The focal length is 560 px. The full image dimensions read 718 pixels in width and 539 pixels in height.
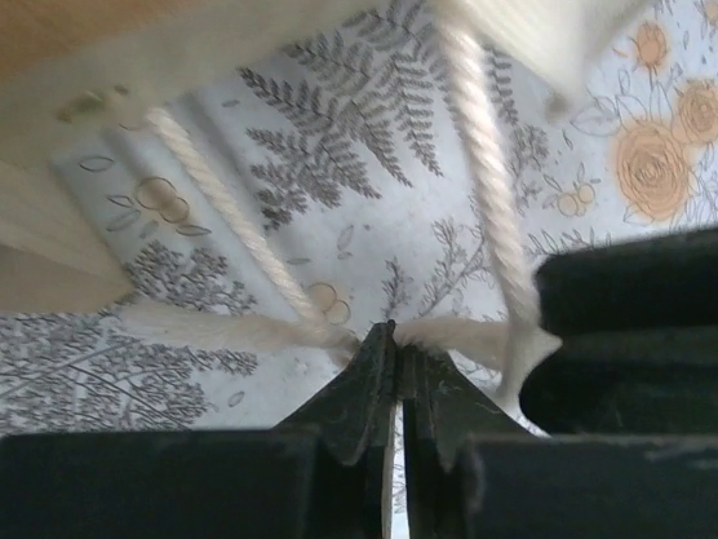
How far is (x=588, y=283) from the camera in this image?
0.300 ft

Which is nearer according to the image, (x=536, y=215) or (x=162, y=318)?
(x=162, y=318)

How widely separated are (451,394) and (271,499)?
0.208 ft

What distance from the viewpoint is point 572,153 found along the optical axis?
21.6cm

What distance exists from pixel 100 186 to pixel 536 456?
0.168 metres

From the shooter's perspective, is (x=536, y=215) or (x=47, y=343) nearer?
(x=47, y=343)

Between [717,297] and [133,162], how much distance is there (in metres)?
0.159

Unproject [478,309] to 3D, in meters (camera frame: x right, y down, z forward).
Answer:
(0.044, 0.015, 0.201)

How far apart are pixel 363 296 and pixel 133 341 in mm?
71

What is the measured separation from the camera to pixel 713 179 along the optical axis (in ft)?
0.773

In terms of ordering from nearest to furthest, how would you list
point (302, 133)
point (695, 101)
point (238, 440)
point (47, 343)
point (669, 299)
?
1. point (238, 440)
2. point (669, 299)
3. point (47, 343)
4. point (302, 133)
5. point (695, 101)

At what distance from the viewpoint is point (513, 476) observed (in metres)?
0.031

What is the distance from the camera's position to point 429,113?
0.201m

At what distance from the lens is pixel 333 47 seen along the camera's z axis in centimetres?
19.3

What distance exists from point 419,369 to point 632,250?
0.044m

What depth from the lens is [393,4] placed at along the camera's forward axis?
0.200 metres

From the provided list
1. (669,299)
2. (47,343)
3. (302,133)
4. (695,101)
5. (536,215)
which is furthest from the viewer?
(695,101)

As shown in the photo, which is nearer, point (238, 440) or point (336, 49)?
point (238, 440)

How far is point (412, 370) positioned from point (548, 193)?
0.439ft

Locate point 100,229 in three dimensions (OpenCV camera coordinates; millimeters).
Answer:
(-75, -12, 171)

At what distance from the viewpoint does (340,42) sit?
194mm

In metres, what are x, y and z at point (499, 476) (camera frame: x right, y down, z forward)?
(0.008, 0.012, 0.031)

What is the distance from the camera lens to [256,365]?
0.179m
